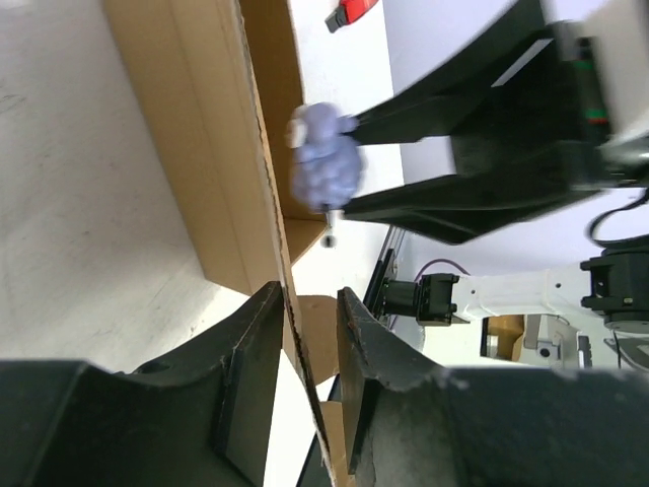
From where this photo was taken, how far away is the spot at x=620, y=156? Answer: In this image, the depth of the spot at x=620, y=156 is roughly 18.9 centimeters.
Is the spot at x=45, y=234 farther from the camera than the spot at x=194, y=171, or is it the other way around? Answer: For the spot at x=45, y=234 versus the spot at x=194, y=171, the deeper object is the spot at x=194, y=171.
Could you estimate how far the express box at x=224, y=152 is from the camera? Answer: Seen from the camera, the express box at x=224, y=152 lies at a depth of 19.2 centimeters.
